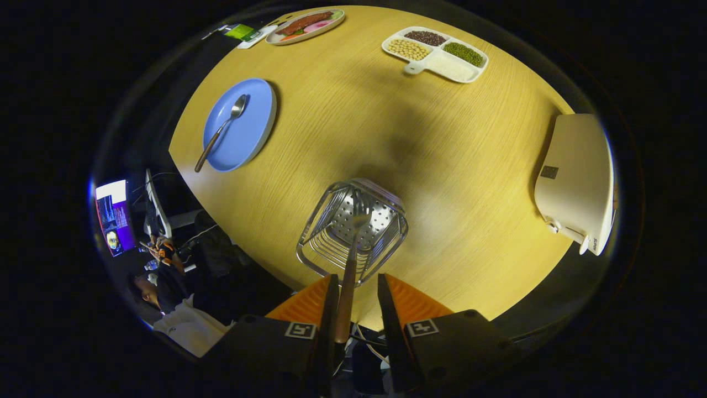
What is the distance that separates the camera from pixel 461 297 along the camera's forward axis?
9.74 inches

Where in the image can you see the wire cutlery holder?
(353, 232)

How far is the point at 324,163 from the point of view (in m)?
0.25

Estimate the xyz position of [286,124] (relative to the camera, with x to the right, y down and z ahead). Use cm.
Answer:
(-11.3, -14.9, 24.4)

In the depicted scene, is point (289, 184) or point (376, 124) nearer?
point (376, 124)

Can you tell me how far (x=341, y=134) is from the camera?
232 mm

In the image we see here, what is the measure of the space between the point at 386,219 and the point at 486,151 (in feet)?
0.60

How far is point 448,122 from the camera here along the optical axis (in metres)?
0.20

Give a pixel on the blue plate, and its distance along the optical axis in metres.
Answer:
[251,124], 0.252 metres

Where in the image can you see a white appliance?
(577,182)

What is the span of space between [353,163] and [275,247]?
0.22 m

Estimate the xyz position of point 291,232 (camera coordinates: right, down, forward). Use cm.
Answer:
(-10.9, 5.0, 28.2)

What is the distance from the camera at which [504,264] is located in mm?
221

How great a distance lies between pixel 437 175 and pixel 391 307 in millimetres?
192

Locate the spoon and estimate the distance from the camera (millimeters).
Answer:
(221, 131), 264 millimeters

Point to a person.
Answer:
[165,298]

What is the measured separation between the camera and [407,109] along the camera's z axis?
0.21m

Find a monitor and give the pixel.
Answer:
[113, 215]

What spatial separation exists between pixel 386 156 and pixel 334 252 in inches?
6.95

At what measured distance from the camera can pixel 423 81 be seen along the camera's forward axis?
0.621 ft

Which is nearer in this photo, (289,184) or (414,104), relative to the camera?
(414,104)

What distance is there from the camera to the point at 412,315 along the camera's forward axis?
78mm

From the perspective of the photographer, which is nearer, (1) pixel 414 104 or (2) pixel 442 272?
(1) pixel 414 104
